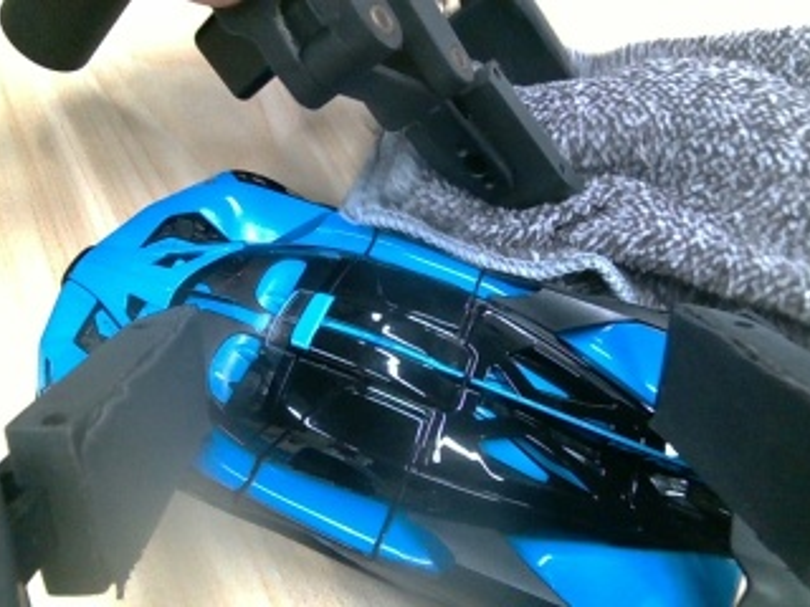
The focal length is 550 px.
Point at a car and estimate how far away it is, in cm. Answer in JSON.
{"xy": [431, 385], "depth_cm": 9.9}
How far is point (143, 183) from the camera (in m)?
0.16
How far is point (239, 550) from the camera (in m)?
0.11
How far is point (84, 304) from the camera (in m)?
0.10
